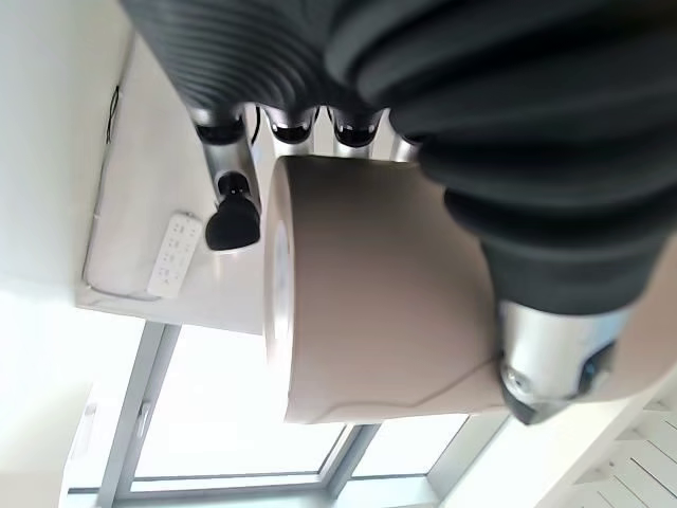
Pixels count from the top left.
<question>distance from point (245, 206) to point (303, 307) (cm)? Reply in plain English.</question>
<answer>roughly 4.5 cm</answer>
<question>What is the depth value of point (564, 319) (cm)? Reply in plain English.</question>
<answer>That's 7.4 cm.</answer>
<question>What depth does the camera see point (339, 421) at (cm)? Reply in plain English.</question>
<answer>Approximately 10.4 cm.</answer>
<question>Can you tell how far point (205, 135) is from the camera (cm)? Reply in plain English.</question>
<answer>Close to 10.9 cm.</answer>
